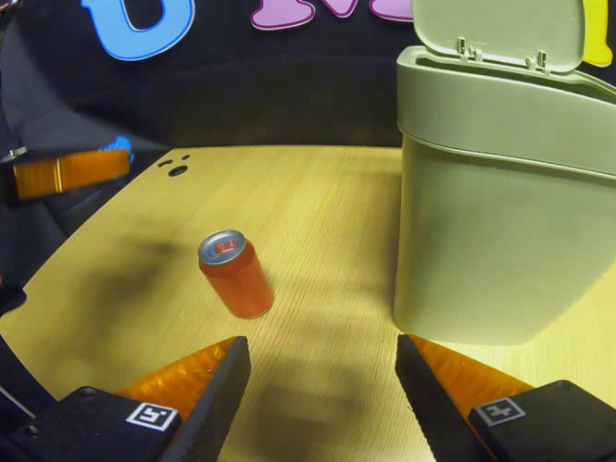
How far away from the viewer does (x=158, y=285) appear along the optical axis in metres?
0.40

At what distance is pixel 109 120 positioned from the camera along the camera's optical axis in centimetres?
64.5

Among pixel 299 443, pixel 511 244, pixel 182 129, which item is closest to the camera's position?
pixel 511 244

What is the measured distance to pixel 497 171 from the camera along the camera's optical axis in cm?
12.3

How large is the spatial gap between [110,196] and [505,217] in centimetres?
105.2

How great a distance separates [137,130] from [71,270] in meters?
0.47

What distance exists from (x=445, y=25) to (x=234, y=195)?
47.7 centimetres

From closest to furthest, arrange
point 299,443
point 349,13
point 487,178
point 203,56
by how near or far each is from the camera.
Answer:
1. point 487,178
2. point 299,443
3. point 349,13
4. point 203,56

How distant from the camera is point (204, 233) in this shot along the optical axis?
0.48m

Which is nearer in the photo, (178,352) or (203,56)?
(178,352)

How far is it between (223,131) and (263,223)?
14.12 inches

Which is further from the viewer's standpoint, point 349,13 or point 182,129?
point 182,129

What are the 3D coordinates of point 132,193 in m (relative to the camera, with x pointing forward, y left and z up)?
(0.646, 0.436, 0.099)

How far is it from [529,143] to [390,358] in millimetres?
260

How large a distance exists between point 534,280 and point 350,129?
0.51 metres

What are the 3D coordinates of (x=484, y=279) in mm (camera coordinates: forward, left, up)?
(182, -124, -40)

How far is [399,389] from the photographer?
245mm

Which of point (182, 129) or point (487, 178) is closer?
point (487, 178)

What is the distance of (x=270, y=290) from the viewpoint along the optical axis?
0.35 m

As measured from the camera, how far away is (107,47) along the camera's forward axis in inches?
16.36

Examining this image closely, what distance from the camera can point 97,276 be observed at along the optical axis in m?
0.44

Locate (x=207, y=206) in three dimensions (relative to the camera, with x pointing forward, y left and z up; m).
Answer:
(0.550, 0.194, 0.053)

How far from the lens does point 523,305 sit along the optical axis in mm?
187
